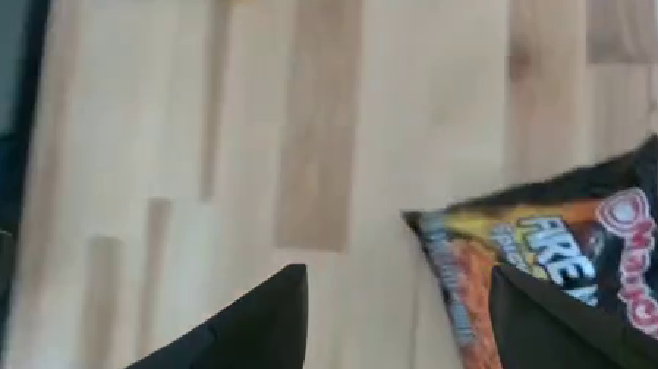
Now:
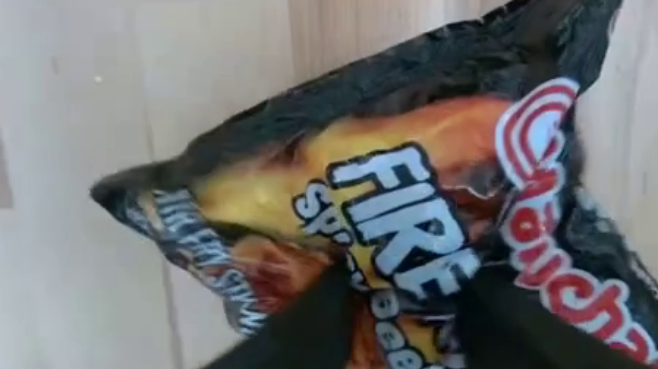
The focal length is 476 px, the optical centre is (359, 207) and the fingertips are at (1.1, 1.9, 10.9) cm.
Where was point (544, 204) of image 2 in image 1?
[641, 254]
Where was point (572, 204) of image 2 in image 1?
[657, 264]
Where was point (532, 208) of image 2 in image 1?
[635, 255]
